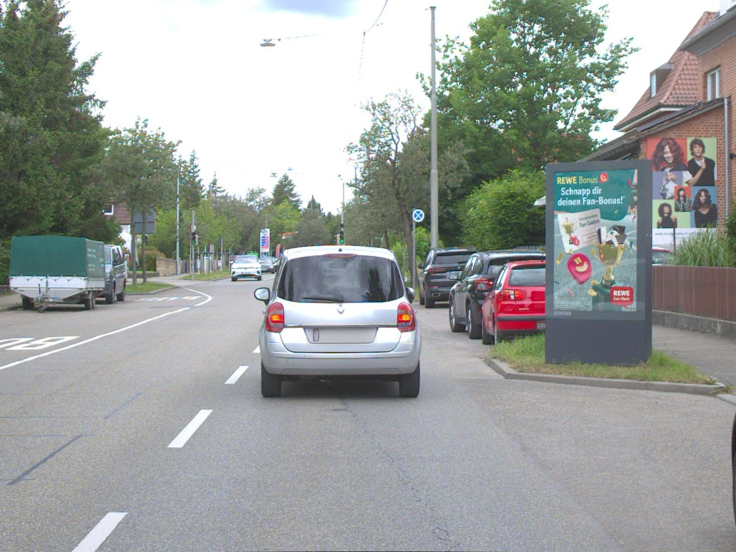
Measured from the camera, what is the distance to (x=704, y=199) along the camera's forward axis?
4470 centimetres

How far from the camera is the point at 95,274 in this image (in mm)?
44383

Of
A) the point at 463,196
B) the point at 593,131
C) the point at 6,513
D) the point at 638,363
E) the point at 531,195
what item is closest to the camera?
the point at 6,513

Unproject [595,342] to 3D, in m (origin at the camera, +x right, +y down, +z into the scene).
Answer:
(2.80, 0.81, 19.38)

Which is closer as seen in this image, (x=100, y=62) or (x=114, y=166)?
(x=114, y=166)

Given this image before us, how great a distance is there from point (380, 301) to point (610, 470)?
4.80 m

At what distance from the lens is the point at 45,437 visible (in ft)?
41.7

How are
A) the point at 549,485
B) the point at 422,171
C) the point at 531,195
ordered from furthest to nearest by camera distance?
the point at 422,171 → the point at 531,195 → the point at 549,485

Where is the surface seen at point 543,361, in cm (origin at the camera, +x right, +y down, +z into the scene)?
(223, 108, 2001)

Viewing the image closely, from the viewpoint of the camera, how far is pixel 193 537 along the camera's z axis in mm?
8310

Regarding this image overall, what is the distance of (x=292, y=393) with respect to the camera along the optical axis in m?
16.3

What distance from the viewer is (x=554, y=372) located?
61.8ft

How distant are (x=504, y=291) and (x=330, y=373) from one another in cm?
1123

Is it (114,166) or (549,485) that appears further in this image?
(114,166)

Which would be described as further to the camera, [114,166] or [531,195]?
[114,166]

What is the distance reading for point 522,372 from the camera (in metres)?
19.1

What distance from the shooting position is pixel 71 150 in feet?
242

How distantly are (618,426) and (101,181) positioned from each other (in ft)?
212

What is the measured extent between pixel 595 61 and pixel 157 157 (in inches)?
750

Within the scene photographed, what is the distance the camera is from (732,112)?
4470cm

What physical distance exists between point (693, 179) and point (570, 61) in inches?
956

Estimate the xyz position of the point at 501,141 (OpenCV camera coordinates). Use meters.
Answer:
(5.47, -5.45, 64.61)

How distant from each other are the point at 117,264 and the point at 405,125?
16250 mm
